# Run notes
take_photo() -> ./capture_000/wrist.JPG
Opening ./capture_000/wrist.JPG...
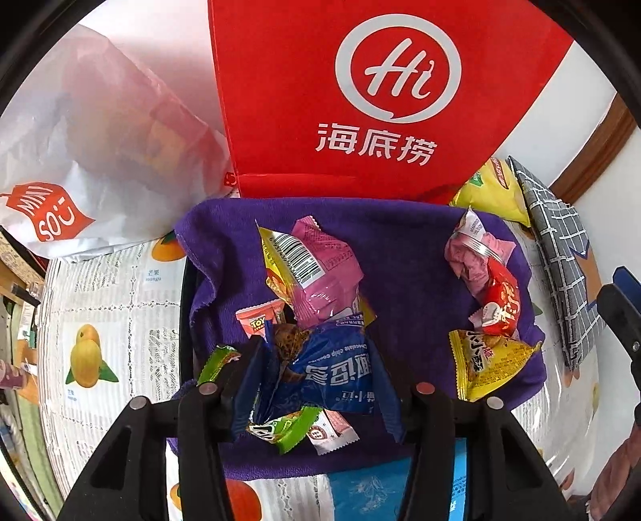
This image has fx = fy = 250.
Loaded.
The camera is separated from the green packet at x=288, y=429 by 13.0cm.
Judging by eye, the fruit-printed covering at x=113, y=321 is 17.1cm from the camera.
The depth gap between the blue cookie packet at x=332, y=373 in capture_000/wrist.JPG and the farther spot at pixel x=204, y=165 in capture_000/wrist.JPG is 8.8cm.
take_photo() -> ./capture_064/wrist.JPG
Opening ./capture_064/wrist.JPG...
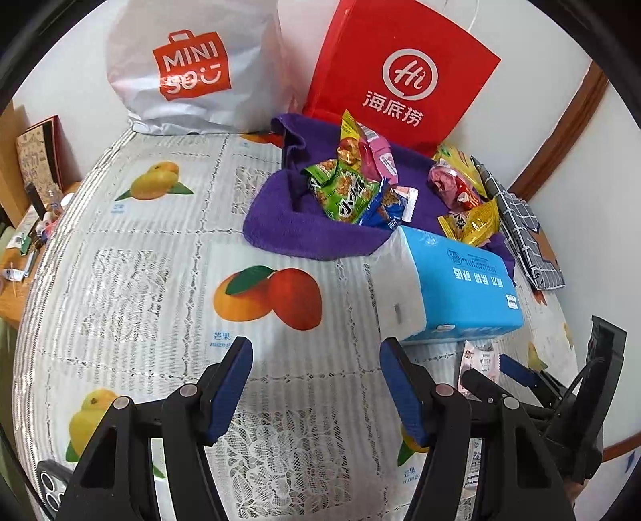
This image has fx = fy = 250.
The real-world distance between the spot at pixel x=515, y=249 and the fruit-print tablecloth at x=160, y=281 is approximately 55.5cm.
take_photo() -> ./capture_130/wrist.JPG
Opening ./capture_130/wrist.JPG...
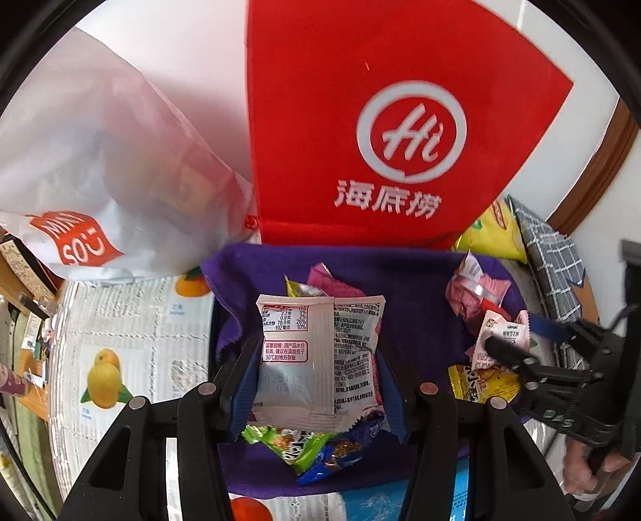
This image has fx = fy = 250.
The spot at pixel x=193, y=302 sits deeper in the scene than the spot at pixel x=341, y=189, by 3.5cm.
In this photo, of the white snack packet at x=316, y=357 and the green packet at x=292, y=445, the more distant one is the green packet.
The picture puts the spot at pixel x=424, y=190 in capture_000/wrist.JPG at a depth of 20.8cm.
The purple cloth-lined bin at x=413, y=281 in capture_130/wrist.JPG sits 25.5cm from the camera.
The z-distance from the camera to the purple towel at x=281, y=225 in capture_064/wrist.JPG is 18.4cm.
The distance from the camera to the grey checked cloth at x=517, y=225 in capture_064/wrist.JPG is 35.0cm.
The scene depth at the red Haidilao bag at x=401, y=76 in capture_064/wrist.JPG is 23.7cm.
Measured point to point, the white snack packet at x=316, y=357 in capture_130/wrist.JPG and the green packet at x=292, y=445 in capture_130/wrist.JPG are 8.6cm apart.
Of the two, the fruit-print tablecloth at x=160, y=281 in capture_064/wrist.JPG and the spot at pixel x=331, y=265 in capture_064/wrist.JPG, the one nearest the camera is the fruit-print tablecloth at x=160, y=281 in capture_064/wrist.JPG.
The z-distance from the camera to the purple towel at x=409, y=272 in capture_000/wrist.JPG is 21.8cm.
